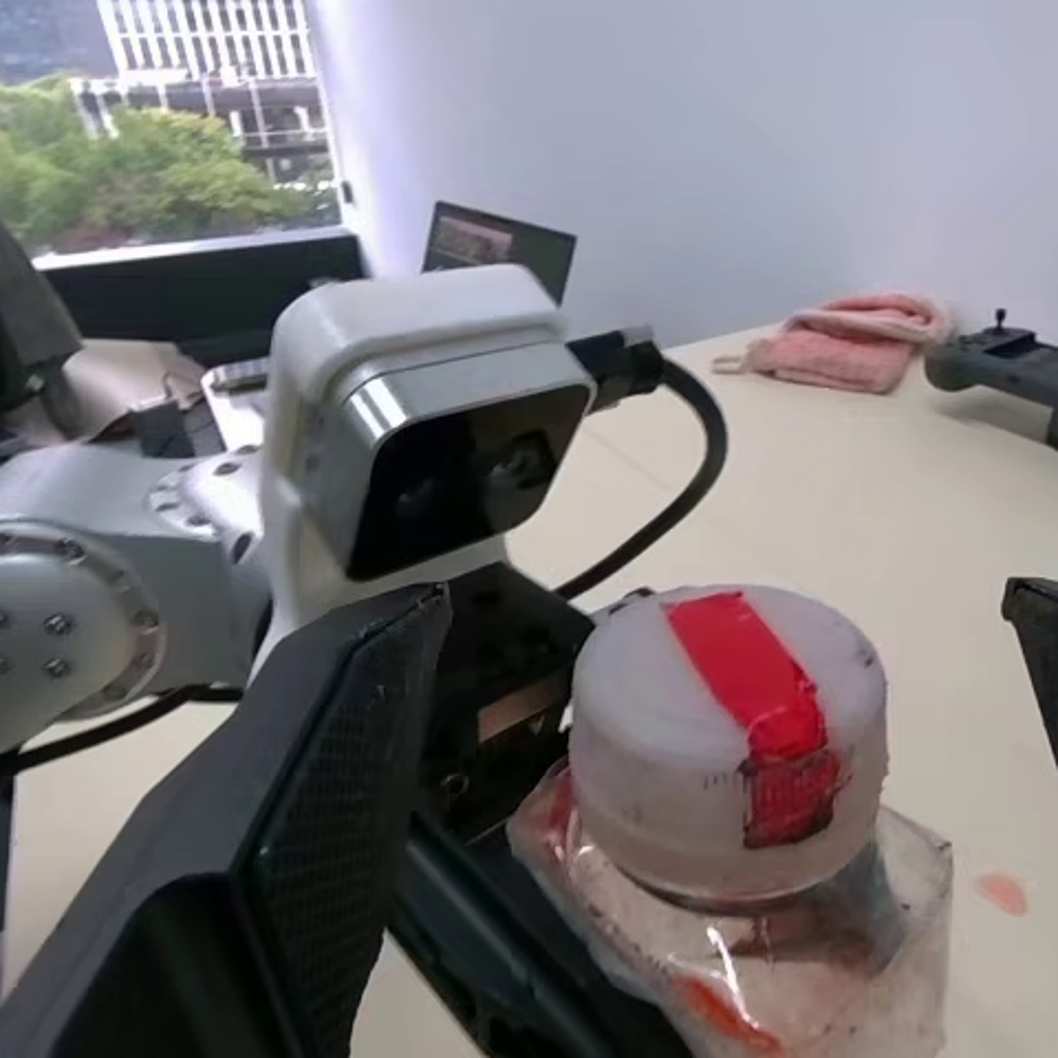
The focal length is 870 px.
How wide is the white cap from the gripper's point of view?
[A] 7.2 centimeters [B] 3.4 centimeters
[B]
